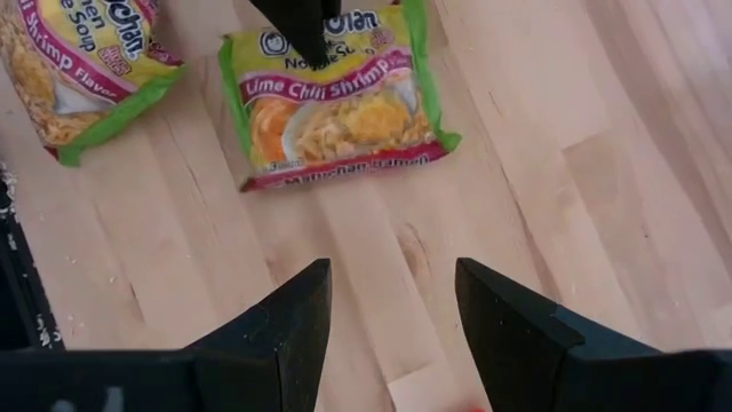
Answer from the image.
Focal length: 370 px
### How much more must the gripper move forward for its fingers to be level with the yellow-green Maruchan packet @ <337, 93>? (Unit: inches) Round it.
6 in

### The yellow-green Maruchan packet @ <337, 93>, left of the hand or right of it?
left

